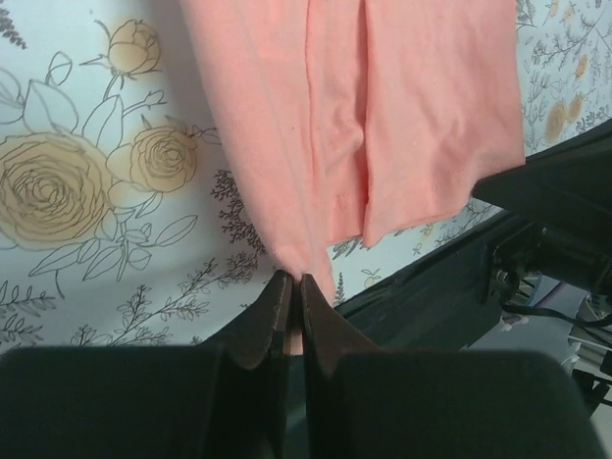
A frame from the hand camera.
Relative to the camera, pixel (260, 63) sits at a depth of 6.1 in.
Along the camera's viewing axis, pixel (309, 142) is 7.2 in out.
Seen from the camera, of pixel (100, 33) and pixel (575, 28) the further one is pixel (575, 28).
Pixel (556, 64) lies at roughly 13.0 in from the camera.
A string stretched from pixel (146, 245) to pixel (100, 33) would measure 3.0 in.
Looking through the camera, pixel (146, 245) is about 6.1 in away.
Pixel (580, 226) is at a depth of 9.2 in.
